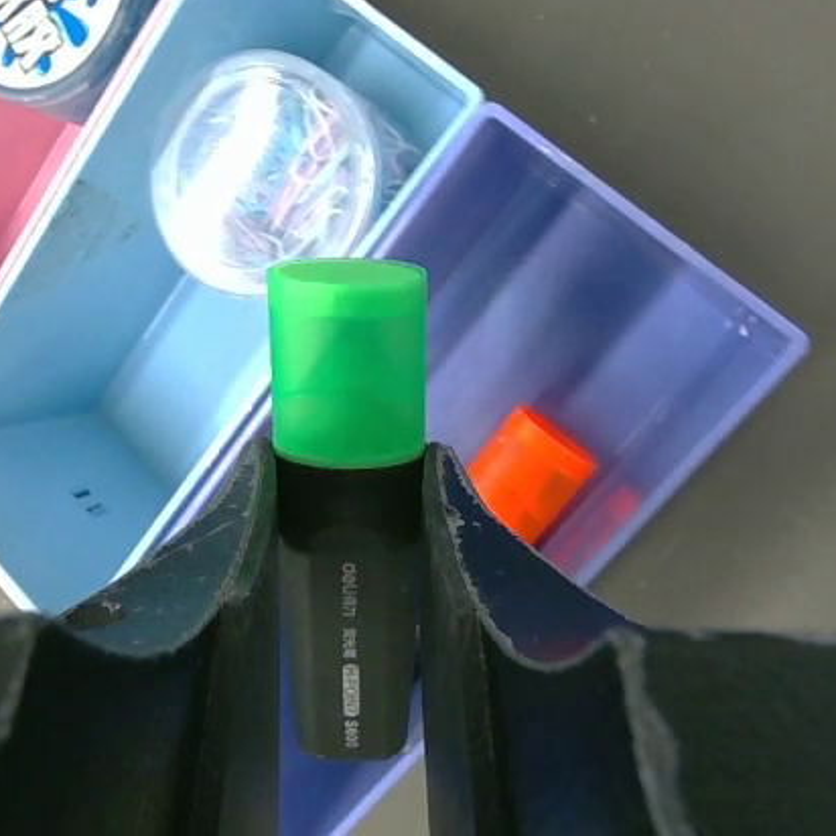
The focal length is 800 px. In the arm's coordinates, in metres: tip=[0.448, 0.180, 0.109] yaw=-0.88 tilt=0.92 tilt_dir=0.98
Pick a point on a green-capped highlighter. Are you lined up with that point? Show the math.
Green-capped highlighter: at (347, 319)
Where the gripper would land if lowered vertically: (361, 463)
Error right in the picture ≈ 0.007 m
Error up in the picture ≈ 0.026 m
Picture right, in the arm's axes = (cos(yaw), sin(yaw)) = (cos(-0.88), sin(-0.88)) = (0.637, -0.771)
Picture up, in the arm's axes = (-sin(yaw), cos(yaw)) = (0.771, 0.637)
Move = error right × picture right + error up × picture up = 0.007 × (0.637, -0.771) + 0.026 × (0.771, 0.637) = (0.025, 0.011) m
Goal = tip + move = (0.448, 0.180) + (0.025, 0.011) = (0.473, 0.191) m
Distance to move = √(0.025² + 0.011²) = 0.027 m
Lined up (within 0.02 m)? 0.027 ≥ 0.02, so no
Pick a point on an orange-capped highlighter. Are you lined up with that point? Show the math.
Orange-capped highlighter: at (532, 469)
Where the gripper would land if lowered vertically: (361, 463)
Error right in the picture ≈ 0.021 m
Error up in the picture ≈ -0.009 m
Picture right, in the arm's axes = (cos(yaw), sin(yaw)) = (cos(-0.88), sin(-0.88)) = (0.637, -0.771)
Picture up, in the arm's axes = (-sin(yaw), cos(yaw)) = (0.771, 0.637)
Move = error right × picture right + error up × picture up = 0.021 × (0.637, -0.771) + (-0.009) × (0.771, 0.637) = (0.006, -0.022) m
Goal = tip + move = (0.448, 0.180) + (0.006, -0.022) = (0.454, 0.158) m
Distance to move = √(0.006² + (-0.022)²) = 0.023 m
Lined up (within 0.02 m)? 0.023 ≥ 0.02, so no
